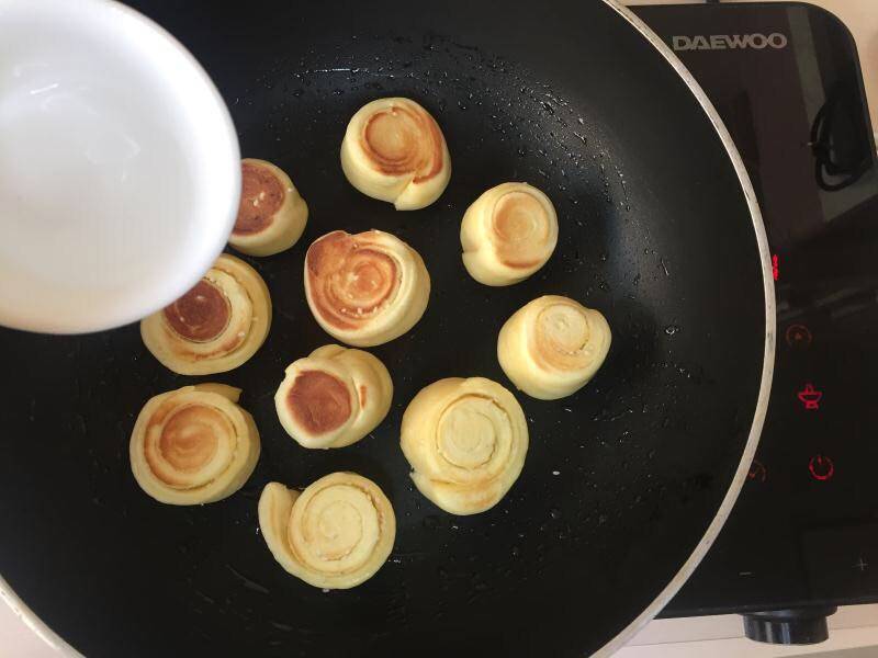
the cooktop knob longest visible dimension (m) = 0.042
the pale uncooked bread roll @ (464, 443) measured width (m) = 0.057
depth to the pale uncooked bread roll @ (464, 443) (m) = 0.422
